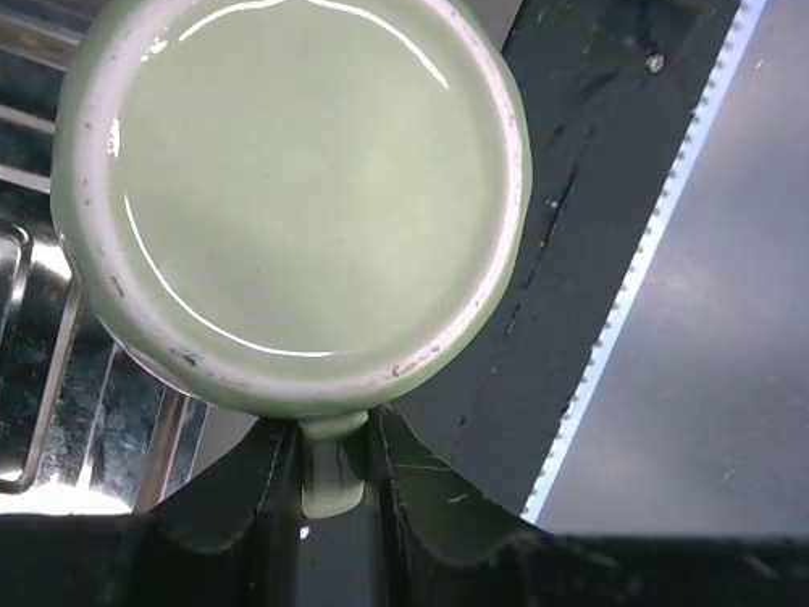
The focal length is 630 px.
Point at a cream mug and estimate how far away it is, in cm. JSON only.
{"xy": [291, 155], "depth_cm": 10.0}
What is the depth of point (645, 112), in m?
0.326
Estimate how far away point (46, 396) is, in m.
0.265
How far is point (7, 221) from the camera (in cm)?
25.1
